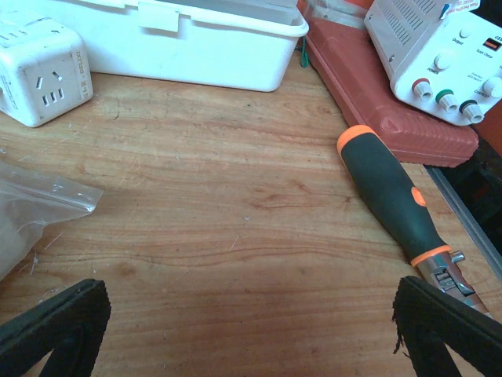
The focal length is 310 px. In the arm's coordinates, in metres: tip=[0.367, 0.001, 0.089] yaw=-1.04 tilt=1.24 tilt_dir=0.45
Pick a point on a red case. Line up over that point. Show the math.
Red case: at (384, 103)
Going straight down, the gripper lands at: (216, 358)
Offset right in the picture ≈ 0.129 m
Offset up in the picture ≈ 0.205 m
Picture right, in the arm's axes = (cos(yaw), sin(yaw)) = (cos(-1.04), sin(-1.04)) = (0.506, -0.862)
Picture up, in the arm's axes = (-sin(yaw), cos(yaw)) = (0.862, 0.506)
Move = offset right × picture right + offset up × picture up = 0.129 × (0.506, -0.862) + 0.205 × (0.862, 0.506) = (0.242, -0.007) m
Goal = tip + move = (0.367, 0.001) + (0.242, -0.007) = (0.609, -0.006) m
Length of the move = √(0.242² + (-0.007)²) = 0.242 m
Lined up before the move (within 0.02 m)? 0.242 ≥ 0.02, so no
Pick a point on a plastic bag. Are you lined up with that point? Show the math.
Plastic bag: at (35, 207)
Going straight down, the gripper lands at: (216, 358)
Offset right in the picture ≈ -0.099 m
Offset up in the picture ≈ 0.052 m
Picture right, in the arm's axes = (cos(yaw), sin(yaw)) = (cos(-1.04), sin(-1.04)) = (0.506, -0.862)
Picture up, in the arm's axes = (-sin(yaw), cos(yaw)) = (0.862, 0.506)
Move = offset right × picture right + offset up × picture up = -0.099 × (0.506, -0.862) + 0.052 × (0.862, 0.506) = (-0.005, 0.112) m
Goal = tip + move = (0.367, 0.001) + (-0.005, 0.112) = (0.362, 0.113) m
Length of the move = √((-0.005)² + 0.112²) = 0.112 m
Lined up (within 0.02 m)? 0.112 ≥ 0.02, so no
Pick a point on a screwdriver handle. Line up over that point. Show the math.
Screwdriver handle: at (392, 197)
Going straight down, the gripper lands at: (216, 358)
Offset right in the picture ≈ 0.115 m
Offset up in the picture ≈ 0.104 m
Picture right, in the arm's axes = (cos(yaw), sin(yaw)) = (cos(-1.04), sin(-1.04)) = (0.506, -0.862)
Picture up, in the arm's axes = (-sin(yaw), cos(yaw)) = (0.862, 0.506)
Move = offset right × picture right + offset up × picture up = 0.115 × (0.506, -0.862) + 0.104 × (0.862, 0.506) = (0.148, -0.047) m
Goal = tip + move = (0.367, 0.001) + (0.148, -0.047) = (0.515, -0.046) m
Length of the move = √(0.148² + (-0.047)²) = 0.155 m
Lined up before the move (within 0.02 m)? 0.155 ≥ 0.02, so no
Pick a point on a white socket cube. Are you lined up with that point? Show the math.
White socket cube: at (39, 71)
Going straight down, the gripper lands at: (216, 358)
Offset right in the picture ≈ -0.137 m
Offset up in the picture ≈ 0.148 m
Picture right, in the arm's axes = (cos(yaw), sin(yaw)) = (cos(-1.04), sin(-1.04)) = (0.506, -0.862)
Picture up, in the arm's axes = (-sin(yaw), cos(yaw)) = (0.862, 0.506)
Move = offset right × picture right + offset up × picture up = -0.137 × (0.506, -0.862) + 0.148 × (0.862, 0.506) = (0.058, 0.193) m
Goal = tip + move = (0.367, 0.001) + (0.058, 0.193) = (0.425, 0.194) m
Length of the move = √(0.058² + 0.193²) = 0.202 m
Lined up (within 0.02 m)? 0.202 ≥ 0.02, so no
